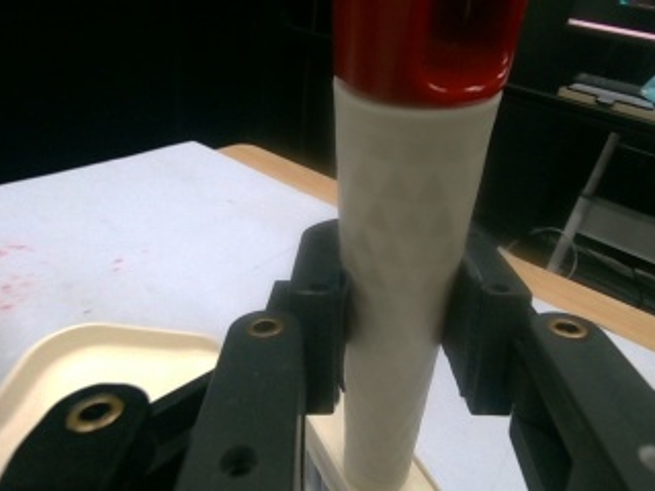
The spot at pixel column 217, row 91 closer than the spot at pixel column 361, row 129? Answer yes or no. no
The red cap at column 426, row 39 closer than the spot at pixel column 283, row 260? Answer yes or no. yes
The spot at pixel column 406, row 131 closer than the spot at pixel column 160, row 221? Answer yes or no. yes
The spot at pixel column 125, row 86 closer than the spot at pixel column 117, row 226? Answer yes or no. no
